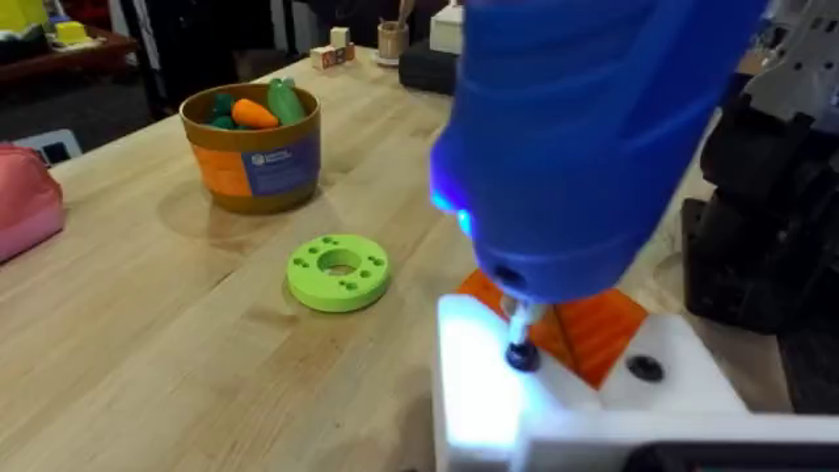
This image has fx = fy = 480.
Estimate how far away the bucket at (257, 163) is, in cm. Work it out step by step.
Physical size: about 12.0 cm
Edge pixels: (193, 148), (319, 148)
Size in the image = 319 - 193 = 126 px
Depth = focal length * physical size / size in the image = 480 * 12.0 / 126 = 45.7 cm
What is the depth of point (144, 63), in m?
2.600
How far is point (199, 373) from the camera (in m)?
0.343
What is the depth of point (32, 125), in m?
2.669
